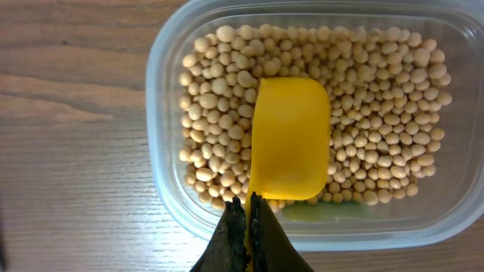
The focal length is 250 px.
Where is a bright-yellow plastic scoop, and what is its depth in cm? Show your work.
Location: (291, 113)
Endpoints: (287, 198), (293, 78)
Span in pixels = √((293 - 287)² + (198 - 78)²) = 120 px
Real span ≈ 5.7 cm
Distance from the camera = focal length × real span / span in pixels = 250 × 5.7 / 120 = 11.9 cm
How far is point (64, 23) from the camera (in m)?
0.167
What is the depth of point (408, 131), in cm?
13.2
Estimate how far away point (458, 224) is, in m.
0.115
